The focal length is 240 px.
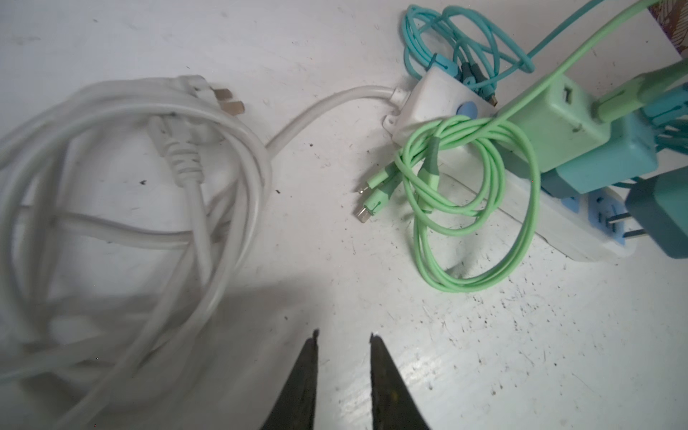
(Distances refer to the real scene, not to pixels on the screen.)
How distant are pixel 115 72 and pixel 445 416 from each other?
26.0 cm

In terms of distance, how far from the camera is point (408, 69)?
0.200 metres

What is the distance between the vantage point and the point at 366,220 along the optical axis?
0.500 ft

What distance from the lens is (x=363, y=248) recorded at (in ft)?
0.486

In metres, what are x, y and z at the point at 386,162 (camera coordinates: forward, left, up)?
(0.170, -0.031, 0.031)

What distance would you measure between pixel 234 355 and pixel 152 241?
6.6 centimetres

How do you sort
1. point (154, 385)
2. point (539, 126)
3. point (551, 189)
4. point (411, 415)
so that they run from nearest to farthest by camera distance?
point (411, 415), point (154, 385), point (539, 126), point (551, 189)

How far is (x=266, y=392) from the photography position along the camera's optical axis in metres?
0.115

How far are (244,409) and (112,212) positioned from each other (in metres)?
0.109

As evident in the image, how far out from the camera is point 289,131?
15.4cm

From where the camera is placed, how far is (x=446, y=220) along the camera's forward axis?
0.171m

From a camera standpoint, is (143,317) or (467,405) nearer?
(143,317)

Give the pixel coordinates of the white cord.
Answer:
(111, 167)

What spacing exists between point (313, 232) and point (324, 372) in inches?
2.71

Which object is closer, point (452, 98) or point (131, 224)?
point (131, 224)

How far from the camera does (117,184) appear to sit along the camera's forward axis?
0.123 m

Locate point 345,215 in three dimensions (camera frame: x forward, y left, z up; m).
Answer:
(0.151, -0.002, -0.003)

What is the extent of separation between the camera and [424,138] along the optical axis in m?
0.145
